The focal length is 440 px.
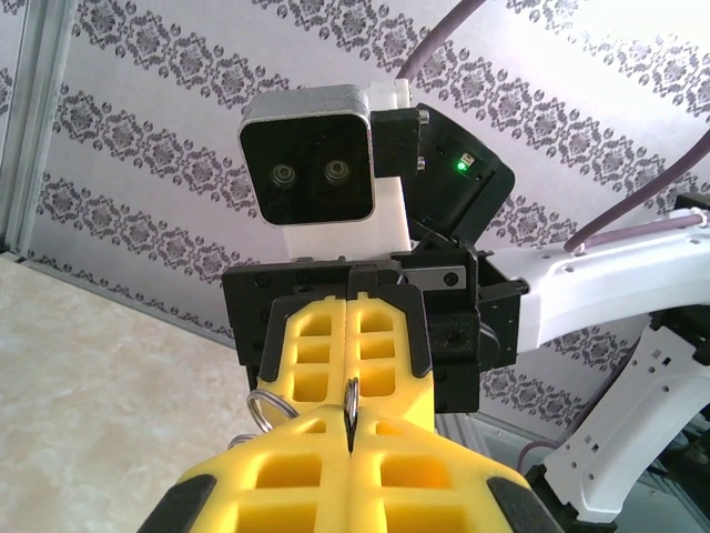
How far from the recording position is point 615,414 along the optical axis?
412 mm

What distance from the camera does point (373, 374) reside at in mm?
125

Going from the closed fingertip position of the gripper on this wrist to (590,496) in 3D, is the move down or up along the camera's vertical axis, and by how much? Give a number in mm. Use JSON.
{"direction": "down", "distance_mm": 181}

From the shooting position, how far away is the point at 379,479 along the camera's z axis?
0.065 m

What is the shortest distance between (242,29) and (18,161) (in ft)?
1.211

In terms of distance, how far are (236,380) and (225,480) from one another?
556mm

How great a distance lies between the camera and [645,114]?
605 mm

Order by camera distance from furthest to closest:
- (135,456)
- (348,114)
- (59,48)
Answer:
1. (59,48)
2. (135,456)
3. (348,114)

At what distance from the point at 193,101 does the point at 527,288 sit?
52.5 centimetres

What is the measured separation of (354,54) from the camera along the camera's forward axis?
1.896ft

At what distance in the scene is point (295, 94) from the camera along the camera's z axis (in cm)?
14.8

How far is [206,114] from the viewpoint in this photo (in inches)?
23.96

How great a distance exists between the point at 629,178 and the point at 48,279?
845 mm

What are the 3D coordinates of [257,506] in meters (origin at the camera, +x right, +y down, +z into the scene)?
(-0.012, 0.032, 0.059)

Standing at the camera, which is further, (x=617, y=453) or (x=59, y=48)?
(x=59, y=48)

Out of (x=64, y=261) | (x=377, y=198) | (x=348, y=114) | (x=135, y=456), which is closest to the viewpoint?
(x=348, y=114)

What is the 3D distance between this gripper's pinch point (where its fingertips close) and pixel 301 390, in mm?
37

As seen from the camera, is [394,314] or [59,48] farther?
[59,48]

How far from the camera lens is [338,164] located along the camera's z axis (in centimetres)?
14.8

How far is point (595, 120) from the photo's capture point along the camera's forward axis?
60.8 cm

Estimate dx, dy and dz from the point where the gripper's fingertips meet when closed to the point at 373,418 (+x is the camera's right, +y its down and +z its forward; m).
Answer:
(0.004, -0.006, -0.010)

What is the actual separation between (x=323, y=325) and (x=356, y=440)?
73mm

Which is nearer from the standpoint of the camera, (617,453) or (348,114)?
(348,114)

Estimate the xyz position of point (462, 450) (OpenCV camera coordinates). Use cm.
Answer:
(1.9, 3.0, 7.2)

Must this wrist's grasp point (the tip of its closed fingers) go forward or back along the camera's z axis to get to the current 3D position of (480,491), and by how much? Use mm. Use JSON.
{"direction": "back", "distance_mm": 33}

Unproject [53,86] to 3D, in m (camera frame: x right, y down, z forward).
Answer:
(-0.400, -0.250, 0.587)

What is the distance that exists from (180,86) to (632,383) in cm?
64.0
